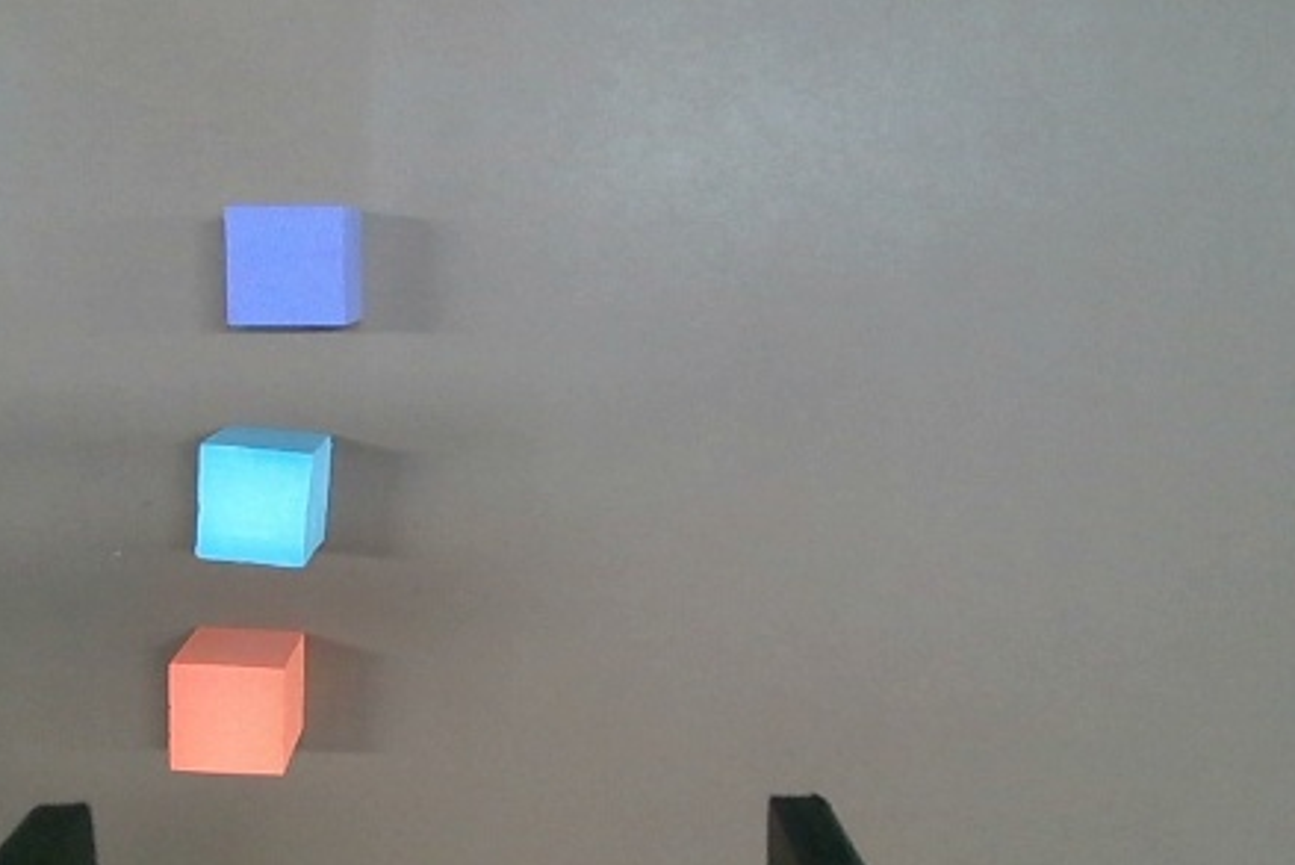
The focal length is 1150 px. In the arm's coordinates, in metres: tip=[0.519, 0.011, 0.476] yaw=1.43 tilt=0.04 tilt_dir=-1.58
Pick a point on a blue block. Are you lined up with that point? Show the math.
Blue block: pixel (296, 258)
Spot straight below the gripper: (518, 406)
Error right in the image ≈ -0.109 m
Error up in the image ≈ 0.083 m
Image right, in the arm's axes = (cos(yaw), sin(yaw)) = (cos(1.43), sin(1.43)) = (0.140, 0.990)
Image up, in the arm's axes = (-sin(yaw), cos(yaw)) = (-0.990, 0.140)
Move = error right × image right + error up × image up = -0.109 × (0.140, 0.990) + 0.083 × (-0.990, 0.140) = (-0.097, -0.096) m
Goal = tip + move = (0.519, 0.011) + (-0.097, -0.096) = (0.422, -0.085) m
Distance to move = √((-0.097)² + (-0.096)²) = 0.136 m
Lined up (within 0.02 m)? 0.136 ≥ 0.02, so no
